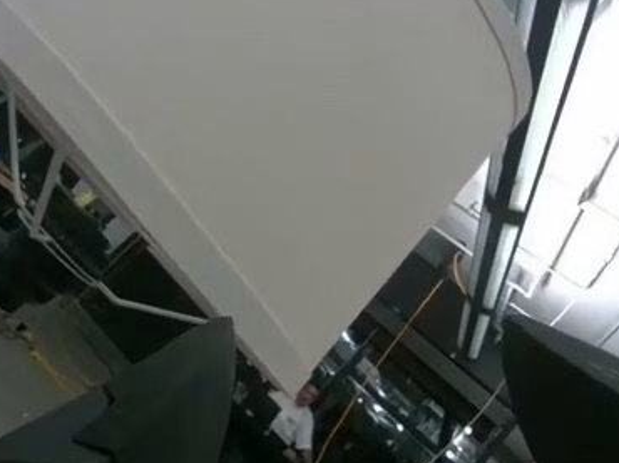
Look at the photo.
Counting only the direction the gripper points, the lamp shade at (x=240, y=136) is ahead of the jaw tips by 4 in.
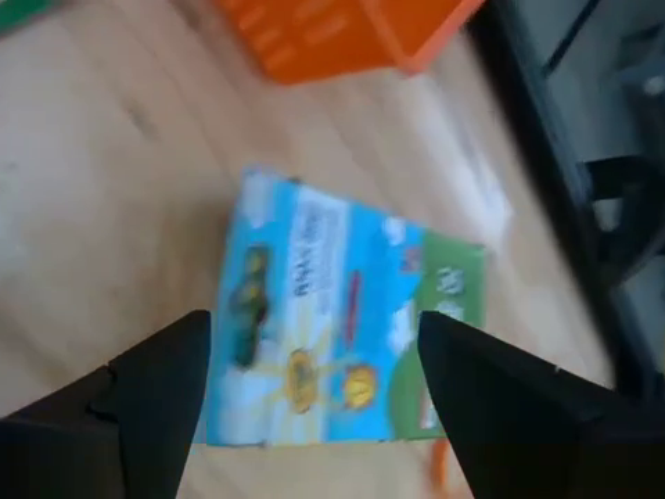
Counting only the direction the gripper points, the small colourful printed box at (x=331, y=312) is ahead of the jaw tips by 1 in.
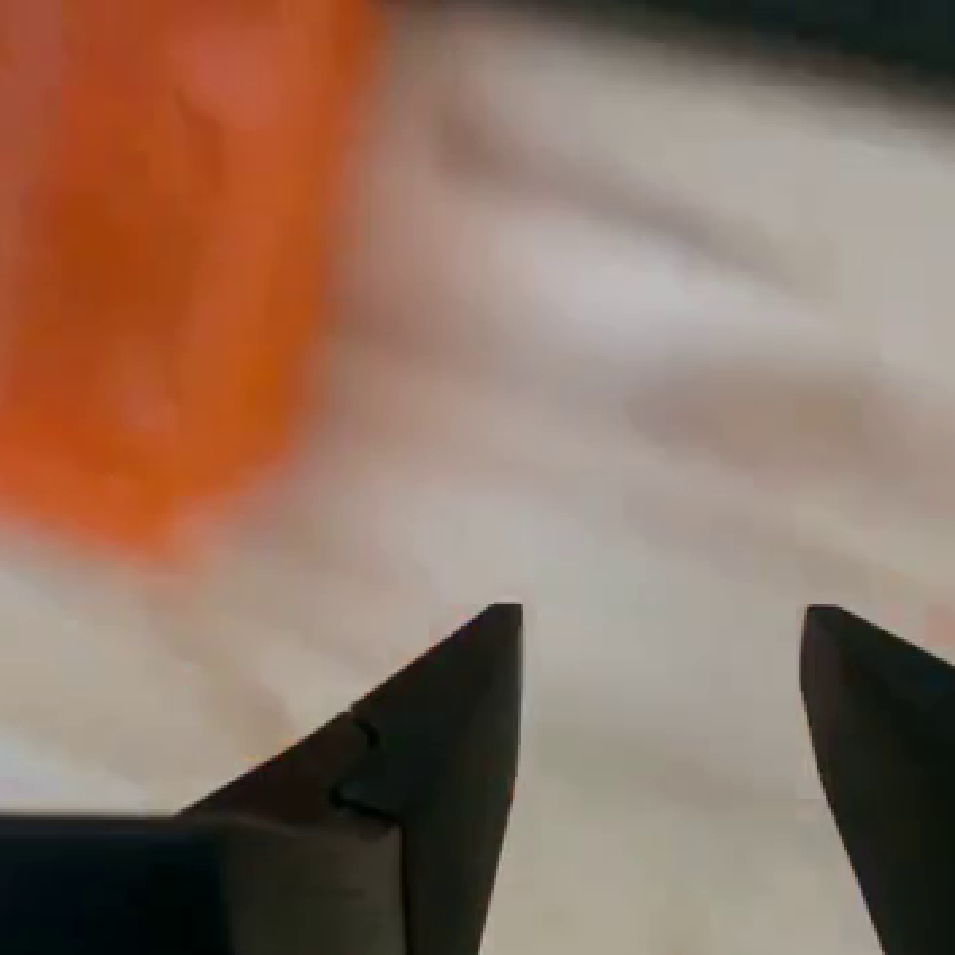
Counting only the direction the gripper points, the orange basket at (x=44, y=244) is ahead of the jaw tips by 6 in.
